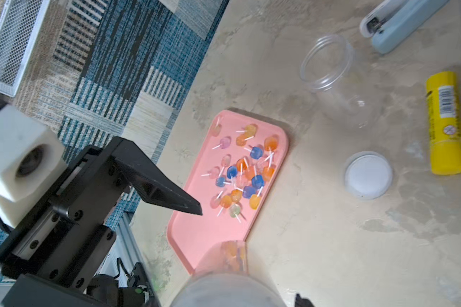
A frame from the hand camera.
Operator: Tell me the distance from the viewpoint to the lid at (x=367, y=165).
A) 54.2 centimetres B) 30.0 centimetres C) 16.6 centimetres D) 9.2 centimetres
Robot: B
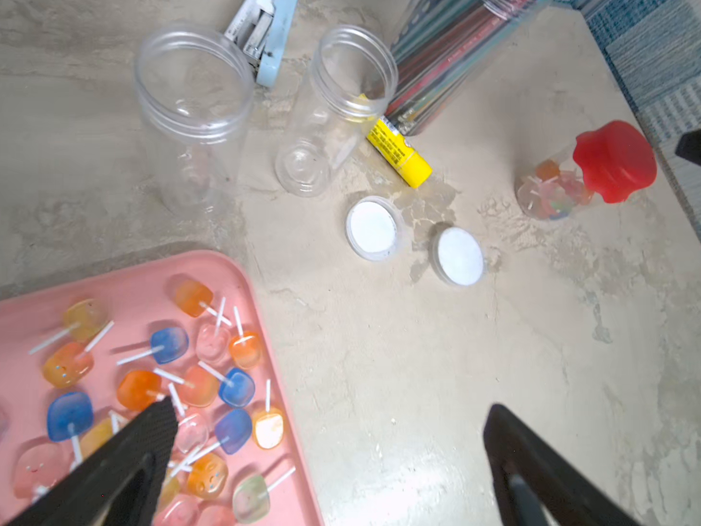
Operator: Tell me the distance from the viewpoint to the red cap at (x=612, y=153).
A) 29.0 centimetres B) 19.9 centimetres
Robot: A
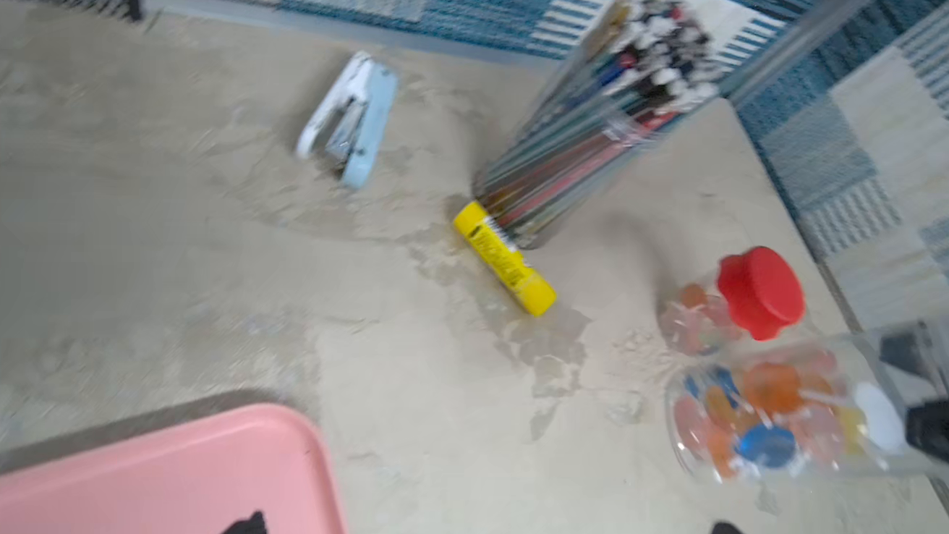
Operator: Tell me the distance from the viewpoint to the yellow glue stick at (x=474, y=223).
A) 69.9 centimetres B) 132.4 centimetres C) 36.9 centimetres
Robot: C
